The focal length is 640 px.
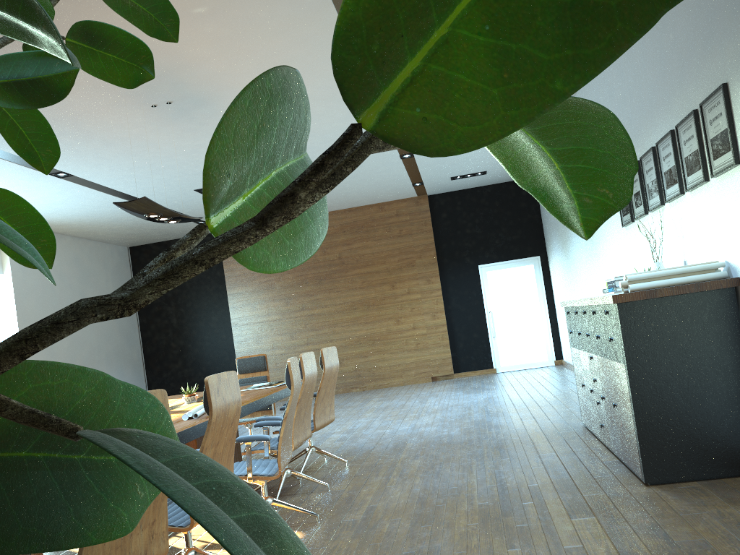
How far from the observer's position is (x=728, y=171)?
12.8 feet

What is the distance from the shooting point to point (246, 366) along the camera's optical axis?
7.63 m

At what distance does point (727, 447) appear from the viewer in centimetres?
399

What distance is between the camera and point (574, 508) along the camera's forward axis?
3842mm

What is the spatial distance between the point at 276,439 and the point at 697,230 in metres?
3.63

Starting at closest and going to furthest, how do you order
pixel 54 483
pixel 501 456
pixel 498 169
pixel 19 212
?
pixel 54 483 → pixel 19 212 → pixel 501 456 → pixel 498 169

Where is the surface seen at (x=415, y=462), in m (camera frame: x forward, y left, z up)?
(5.72, -0.41, -1.39)

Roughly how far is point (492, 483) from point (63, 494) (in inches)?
180

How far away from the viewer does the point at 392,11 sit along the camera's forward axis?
322 mm

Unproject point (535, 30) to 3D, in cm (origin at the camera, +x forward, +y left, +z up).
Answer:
(29, -8, 13)

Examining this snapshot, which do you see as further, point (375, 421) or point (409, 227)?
point (409, 227)

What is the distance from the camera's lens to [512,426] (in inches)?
266

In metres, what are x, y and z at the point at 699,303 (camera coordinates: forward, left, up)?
(4.02, -2.07, 0.02)

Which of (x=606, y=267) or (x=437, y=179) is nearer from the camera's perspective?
(x=606, y=267)

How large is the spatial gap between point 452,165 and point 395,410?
419cm

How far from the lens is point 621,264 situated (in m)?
6.82

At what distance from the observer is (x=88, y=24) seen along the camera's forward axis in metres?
1.25

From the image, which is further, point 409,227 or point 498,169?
point 409,227

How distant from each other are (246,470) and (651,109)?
4172 mm

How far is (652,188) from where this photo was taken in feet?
17.5

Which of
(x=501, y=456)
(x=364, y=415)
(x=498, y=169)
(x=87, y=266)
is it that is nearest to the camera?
(x=501, y=456)

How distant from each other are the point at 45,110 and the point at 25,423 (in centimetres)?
673

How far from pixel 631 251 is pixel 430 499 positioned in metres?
3.44
